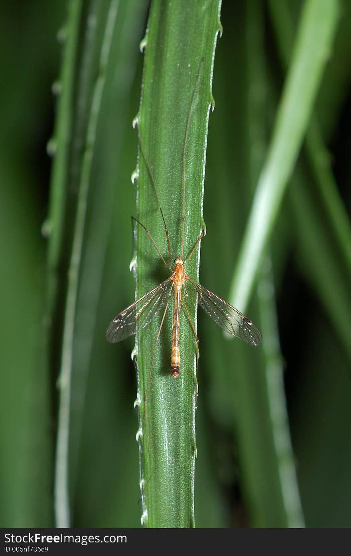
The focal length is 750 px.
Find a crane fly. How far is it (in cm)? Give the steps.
Pixel: (175, 283)
Endpoints: (178, 375), (200, 66)
Size in pixels = sqrt((200 - 178)**2 + (375 - 66)**2) = 310 px
True size ~ 4.4 cm
Distance = focal length * true size / size in pixels = 750 * 4.4 / 310 = 10.6 cm
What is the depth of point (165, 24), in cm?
8.8
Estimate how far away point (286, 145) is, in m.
0.104
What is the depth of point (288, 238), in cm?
13.6
